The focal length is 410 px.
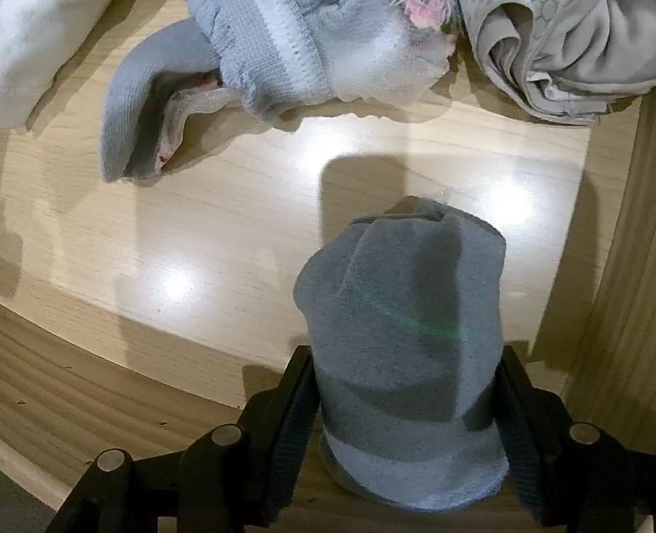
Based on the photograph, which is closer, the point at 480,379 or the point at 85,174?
the point at 480,379

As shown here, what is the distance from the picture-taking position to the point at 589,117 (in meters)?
0.167

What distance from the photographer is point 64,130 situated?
218mm

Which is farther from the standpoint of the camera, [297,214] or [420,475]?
[297,214]

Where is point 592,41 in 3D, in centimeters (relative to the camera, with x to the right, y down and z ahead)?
(10.6, -9.4, 12.5)

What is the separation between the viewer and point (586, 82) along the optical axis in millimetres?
143

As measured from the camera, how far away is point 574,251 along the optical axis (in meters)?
0.187

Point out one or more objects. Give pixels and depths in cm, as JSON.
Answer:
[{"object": "beige patterned garment", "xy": [557, 0], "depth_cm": 10.2}, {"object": "blue-grey roll", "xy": [406, 331], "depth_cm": 9.1}]

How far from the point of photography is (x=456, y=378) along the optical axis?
0.093 m

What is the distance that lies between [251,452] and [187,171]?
170mm

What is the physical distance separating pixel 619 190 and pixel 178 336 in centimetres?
26.3

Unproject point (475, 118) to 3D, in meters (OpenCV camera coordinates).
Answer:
(0.070, -0.073, 0.182)

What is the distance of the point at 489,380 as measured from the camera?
0.096 metres

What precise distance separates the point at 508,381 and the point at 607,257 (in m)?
0.146

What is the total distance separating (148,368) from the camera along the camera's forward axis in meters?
0.239

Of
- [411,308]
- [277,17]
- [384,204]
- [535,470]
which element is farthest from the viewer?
[384,204]

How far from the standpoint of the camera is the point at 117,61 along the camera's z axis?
0.204 meters
